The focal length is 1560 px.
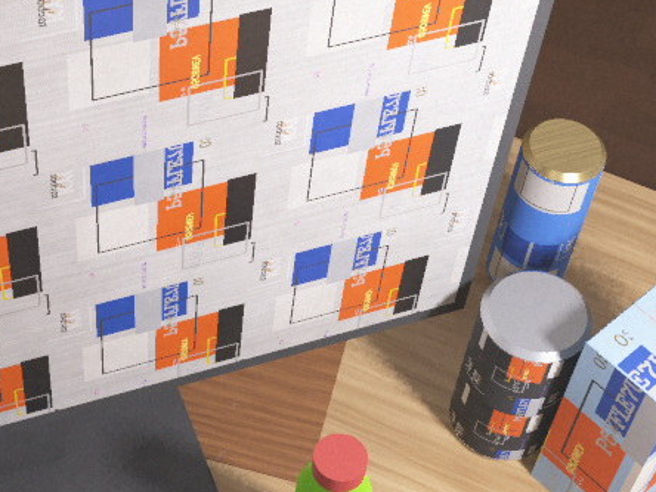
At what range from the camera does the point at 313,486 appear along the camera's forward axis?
85.6 cm

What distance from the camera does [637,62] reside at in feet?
7.269

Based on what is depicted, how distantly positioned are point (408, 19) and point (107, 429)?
0.366m

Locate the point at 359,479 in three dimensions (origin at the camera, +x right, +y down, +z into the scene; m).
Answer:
(0.017, 0.127, 0.845)

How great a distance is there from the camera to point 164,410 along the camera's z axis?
3.220ft

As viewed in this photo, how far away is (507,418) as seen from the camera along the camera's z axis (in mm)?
953

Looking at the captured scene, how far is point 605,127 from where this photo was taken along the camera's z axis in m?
2.134

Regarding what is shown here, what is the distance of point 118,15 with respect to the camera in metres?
0.661

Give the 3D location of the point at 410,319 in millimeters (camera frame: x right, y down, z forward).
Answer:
(50, 45, 959)

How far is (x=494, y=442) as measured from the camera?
3.205 ft

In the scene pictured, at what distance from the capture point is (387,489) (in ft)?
3.200

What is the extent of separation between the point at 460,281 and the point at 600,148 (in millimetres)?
128

